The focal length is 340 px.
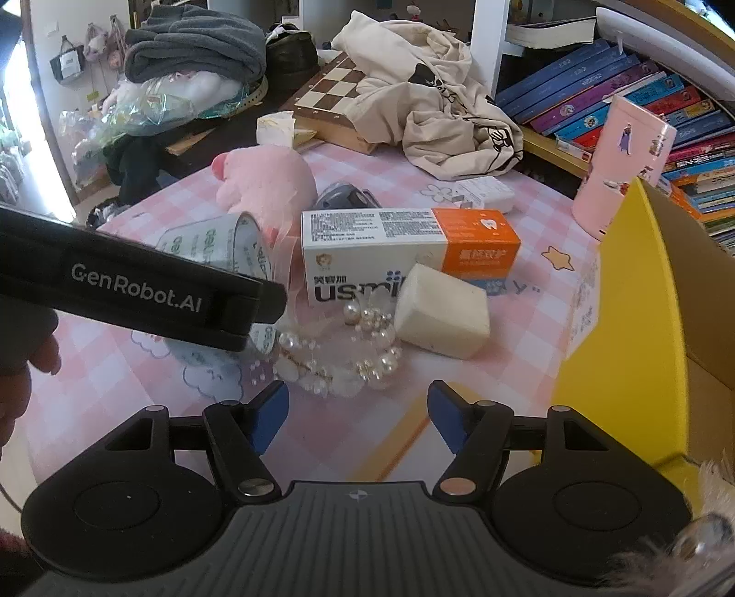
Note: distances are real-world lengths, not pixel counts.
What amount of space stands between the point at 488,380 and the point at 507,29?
1.428ft

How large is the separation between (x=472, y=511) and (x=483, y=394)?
156 mm

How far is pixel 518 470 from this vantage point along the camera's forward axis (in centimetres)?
15.5

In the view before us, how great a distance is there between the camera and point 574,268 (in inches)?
10.81

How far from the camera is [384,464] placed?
0.17 metres

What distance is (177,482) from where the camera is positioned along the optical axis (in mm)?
53

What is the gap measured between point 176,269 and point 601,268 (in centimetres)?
25.1

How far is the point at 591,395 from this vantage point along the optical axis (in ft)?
0.42

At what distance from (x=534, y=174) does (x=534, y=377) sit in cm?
33.8

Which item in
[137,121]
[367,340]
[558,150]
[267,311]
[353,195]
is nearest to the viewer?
[267,311]

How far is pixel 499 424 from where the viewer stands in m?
0.08

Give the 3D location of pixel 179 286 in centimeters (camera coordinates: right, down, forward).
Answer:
(-5.6, -0.6, 9.8)

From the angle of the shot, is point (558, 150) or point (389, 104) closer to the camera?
point (389, 104)

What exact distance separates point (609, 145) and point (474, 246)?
0.23 metres

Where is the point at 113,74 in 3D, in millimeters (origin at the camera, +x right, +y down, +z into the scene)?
(-1541, -1475, 1389)

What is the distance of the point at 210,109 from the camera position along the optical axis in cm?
39.5

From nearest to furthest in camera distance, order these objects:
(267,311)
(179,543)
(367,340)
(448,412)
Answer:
(179,543)
(448,412)
(267,311)
(367,340)

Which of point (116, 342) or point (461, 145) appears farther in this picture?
point (461, 145)

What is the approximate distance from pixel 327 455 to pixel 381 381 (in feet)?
0.17

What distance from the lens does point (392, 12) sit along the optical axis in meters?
0.58

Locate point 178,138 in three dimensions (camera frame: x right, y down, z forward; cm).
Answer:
(-25.7, -24.3, 40.8)

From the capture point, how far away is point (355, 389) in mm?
186

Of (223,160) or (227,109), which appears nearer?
(223,160)
